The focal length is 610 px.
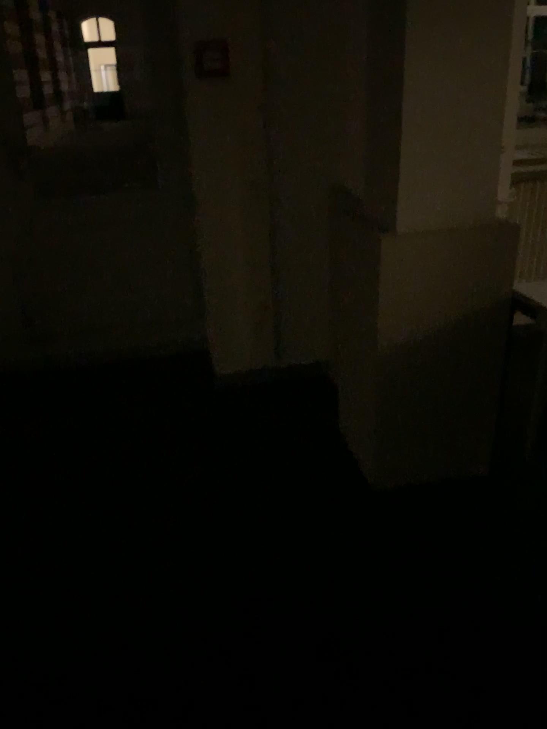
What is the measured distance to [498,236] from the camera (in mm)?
2008

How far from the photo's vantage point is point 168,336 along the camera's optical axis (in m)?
3.50

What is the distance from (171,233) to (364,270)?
1.44 meters

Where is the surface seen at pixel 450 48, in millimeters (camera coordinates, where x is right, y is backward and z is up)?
(516, -1773, 894)

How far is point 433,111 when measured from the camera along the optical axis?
184 centimetres

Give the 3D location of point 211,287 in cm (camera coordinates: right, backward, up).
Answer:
(-30, -298, 34)

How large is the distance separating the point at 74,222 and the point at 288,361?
1322 millimetres

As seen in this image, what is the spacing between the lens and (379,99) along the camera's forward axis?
6.55ft

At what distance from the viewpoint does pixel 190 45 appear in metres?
2.49

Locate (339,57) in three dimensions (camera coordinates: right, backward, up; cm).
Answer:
(28, -260, 128)

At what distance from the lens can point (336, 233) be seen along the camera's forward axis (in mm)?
2885

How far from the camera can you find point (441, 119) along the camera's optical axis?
6.07 feet

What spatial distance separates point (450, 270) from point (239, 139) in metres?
1.15

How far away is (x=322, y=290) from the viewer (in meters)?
3.03

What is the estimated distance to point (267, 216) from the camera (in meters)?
2.84

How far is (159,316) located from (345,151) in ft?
4.52
